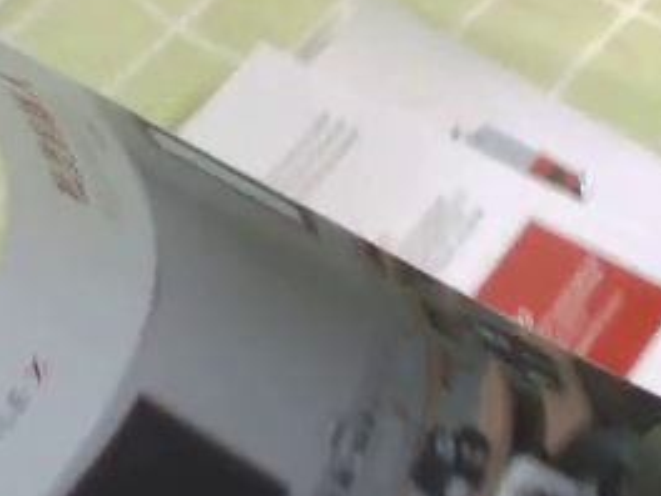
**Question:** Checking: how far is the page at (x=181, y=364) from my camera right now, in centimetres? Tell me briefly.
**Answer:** In camera coordinates, the page at (x=181, y=364) has a depth of 44.5 cm.

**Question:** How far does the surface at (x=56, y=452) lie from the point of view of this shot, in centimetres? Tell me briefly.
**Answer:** Seen from the camera, the surface at (x=56, y=452) lies at a depth of 43.0 cm.

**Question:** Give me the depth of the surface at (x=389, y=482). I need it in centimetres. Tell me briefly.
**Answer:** The camera is separated from the surface at (x=389, y=482) by 42.0 cm.

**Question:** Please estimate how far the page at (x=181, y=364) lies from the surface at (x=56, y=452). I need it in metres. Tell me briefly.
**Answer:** The 3D distance between the page at (x=181, y=364) and the surface at (x=56, y=452) comes to 0.045 m.

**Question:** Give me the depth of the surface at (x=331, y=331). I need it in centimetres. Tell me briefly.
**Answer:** The camera is separated from the surface at (x=331, y=331) by 44.9 cm.

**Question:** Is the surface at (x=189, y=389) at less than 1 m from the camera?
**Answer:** Yes.

